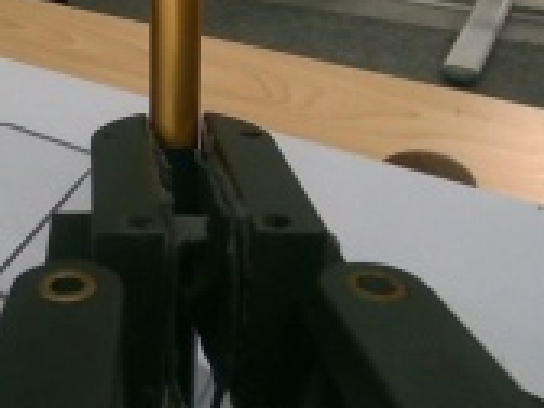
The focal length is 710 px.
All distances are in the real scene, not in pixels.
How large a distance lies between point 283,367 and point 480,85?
5.003 ft

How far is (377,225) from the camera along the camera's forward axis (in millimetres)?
345

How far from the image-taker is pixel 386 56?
62.75 inches

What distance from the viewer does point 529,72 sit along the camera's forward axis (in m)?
1.56

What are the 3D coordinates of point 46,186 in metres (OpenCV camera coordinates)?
(-0.080, -0.006, 0.242)

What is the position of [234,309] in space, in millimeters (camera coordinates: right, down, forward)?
(-4, 11, 79)

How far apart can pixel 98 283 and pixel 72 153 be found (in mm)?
163

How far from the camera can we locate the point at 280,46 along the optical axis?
1.61 m

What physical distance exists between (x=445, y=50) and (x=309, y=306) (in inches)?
63.50

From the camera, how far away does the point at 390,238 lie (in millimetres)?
340

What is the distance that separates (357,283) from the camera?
0.08 metres

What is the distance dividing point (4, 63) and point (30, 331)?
0.41 meters

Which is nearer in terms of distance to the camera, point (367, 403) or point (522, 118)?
point (367, 403)

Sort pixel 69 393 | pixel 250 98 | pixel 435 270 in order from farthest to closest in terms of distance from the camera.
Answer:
pixel 250 98 → pixel 435 270 → pixel 69 393

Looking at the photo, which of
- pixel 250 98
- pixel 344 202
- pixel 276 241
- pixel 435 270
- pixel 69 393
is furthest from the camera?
pixel 250 98

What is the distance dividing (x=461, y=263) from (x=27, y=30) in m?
0.35

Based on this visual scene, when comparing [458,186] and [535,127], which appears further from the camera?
[535,127]

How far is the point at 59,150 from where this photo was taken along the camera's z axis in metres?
0.23

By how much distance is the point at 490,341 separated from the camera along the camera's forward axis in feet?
1.00

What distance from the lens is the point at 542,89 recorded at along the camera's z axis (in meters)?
1.52

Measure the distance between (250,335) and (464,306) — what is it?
0.25m

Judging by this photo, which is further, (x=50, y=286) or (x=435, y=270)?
(x=435, y=270)

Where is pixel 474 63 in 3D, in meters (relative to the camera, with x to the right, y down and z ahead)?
(0.392, -0.286, 1.514)
